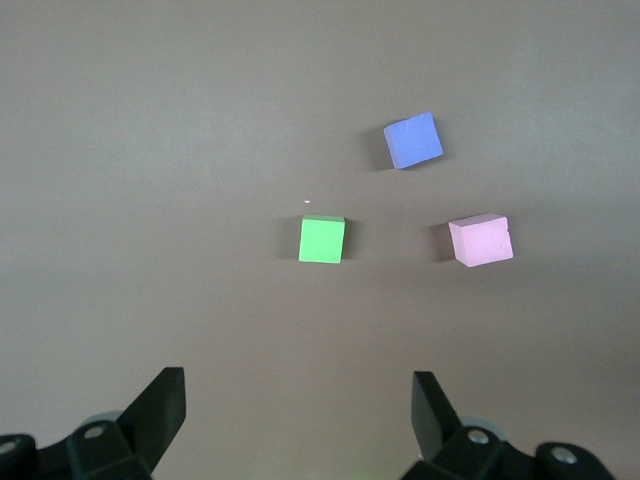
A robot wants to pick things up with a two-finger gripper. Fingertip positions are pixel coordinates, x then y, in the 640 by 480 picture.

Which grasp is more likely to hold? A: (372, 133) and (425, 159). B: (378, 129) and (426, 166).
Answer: B

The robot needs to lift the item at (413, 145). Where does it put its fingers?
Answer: [[402, 113], [417, 170]]

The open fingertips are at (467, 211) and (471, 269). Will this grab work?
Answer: Yes

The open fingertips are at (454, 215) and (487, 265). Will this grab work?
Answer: Yes

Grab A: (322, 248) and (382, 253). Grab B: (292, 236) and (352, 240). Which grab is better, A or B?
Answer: B

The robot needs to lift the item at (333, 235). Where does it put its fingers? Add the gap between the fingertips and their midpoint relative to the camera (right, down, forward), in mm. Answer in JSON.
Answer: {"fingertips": [[295, 235], [348, 240]], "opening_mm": 80, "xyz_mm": [-1, -10, 577]}

